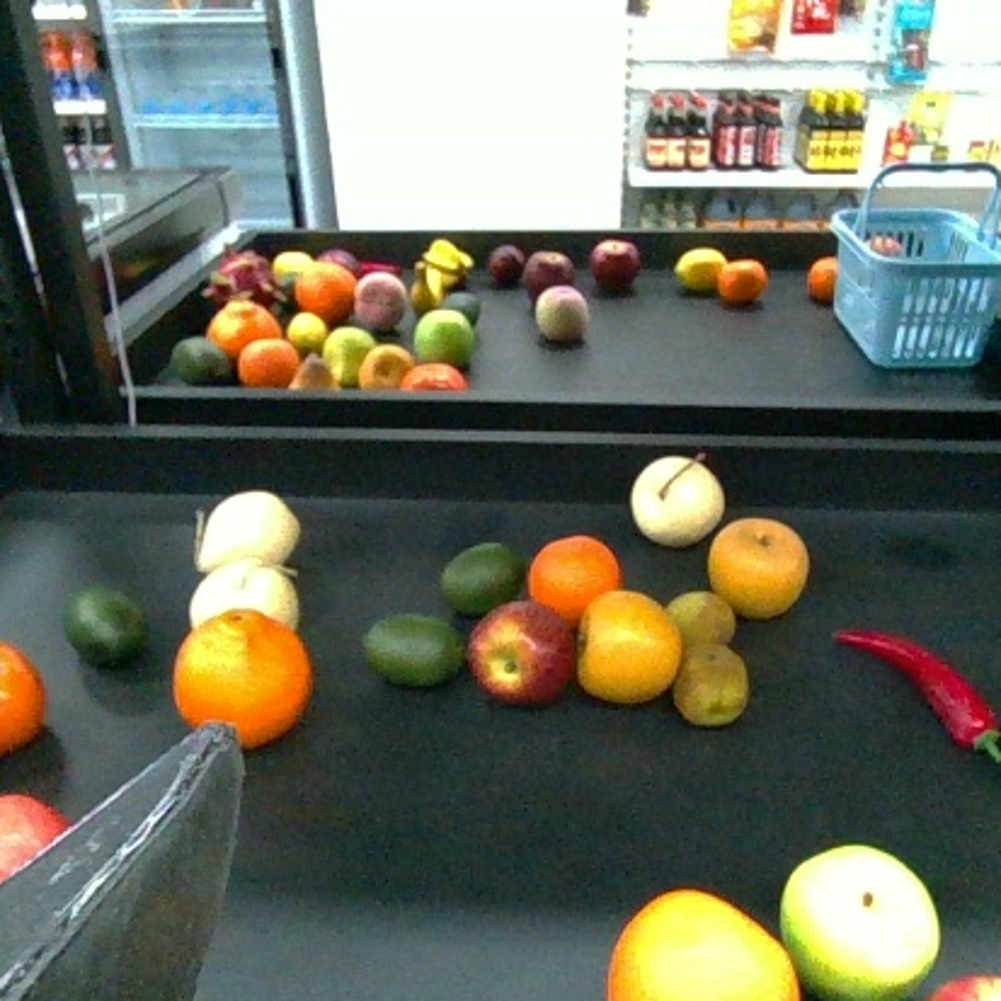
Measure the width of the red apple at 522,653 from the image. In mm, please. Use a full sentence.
From the image, the width of the red apple at 522,653 is estimated at 80 mm.
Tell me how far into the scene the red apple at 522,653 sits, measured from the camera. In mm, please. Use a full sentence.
Measured from the camera, the red apple at 522,653 is 709 mm away.
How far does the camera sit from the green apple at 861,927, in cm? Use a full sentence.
The z-distance from the camera to the green apple at 861,927 is 50 cm.
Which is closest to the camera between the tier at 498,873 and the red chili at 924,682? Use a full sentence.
Looking at the tier at 498,873 and the red chili at 924,682, what sits nearer the lens is the tier.
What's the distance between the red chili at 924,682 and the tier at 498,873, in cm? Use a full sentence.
The distance of the red chili at 924,682 from the tier at 498,873 is about 36 cm.
